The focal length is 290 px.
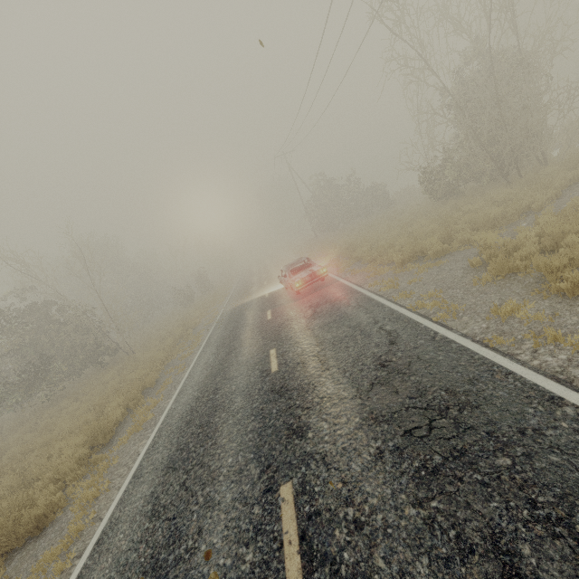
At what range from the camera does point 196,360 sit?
39.5 ft

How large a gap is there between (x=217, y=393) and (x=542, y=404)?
6.74 m

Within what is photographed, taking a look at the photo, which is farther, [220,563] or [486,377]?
[486,377]

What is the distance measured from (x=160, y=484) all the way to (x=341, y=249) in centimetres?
1716

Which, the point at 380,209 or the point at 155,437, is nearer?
the point at 155,437

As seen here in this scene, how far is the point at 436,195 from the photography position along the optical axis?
62.0 ft

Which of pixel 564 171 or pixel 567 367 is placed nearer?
pixel 567 367

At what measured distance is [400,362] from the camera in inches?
213

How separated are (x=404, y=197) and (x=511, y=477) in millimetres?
33910

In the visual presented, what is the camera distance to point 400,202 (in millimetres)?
30672

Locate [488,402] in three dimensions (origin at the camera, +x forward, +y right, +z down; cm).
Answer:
(377, 260, 147)

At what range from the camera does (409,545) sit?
2.69m

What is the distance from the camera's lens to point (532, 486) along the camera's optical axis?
8.88 feet

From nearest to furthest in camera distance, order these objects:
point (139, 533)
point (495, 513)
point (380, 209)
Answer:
point (495, 513), point (139, 533), point (380, 209)

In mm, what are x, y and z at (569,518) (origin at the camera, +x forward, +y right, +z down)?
(2389, 2310, 1892)

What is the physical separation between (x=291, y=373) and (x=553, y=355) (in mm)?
4729

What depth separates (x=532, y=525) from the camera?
2449mm

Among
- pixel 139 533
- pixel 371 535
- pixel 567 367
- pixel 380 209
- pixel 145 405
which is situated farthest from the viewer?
pixel 380 209

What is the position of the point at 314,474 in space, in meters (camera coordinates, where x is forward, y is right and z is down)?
(3.90, 0.33, 2.49)

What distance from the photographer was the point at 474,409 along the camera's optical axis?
376cm

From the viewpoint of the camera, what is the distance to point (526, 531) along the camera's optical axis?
243cm

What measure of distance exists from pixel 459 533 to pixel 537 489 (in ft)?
2.75

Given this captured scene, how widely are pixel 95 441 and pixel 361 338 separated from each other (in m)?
8.50
